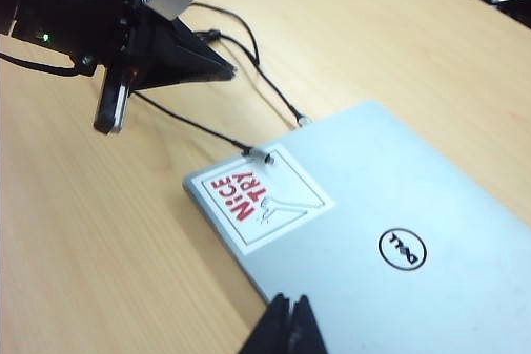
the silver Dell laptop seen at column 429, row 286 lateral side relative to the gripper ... right
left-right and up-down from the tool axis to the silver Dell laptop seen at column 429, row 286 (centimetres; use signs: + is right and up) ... 7.5, -21.4
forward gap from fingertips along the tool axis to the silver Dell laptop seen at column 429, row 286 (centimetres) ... 19.1
